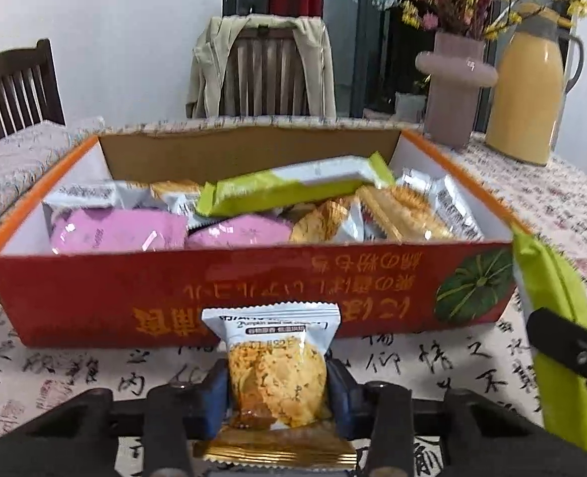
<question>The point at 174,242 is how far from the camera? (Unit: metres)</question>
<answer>0.214 m</answer>
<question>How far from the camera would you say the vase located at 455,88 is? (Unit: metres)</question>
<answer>0.566 m</answer>
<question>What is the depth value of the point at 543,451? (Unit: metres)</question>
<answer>0.054 m</answer>
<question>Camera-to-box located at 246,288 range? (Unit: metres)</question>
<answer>0.182 m</answer>
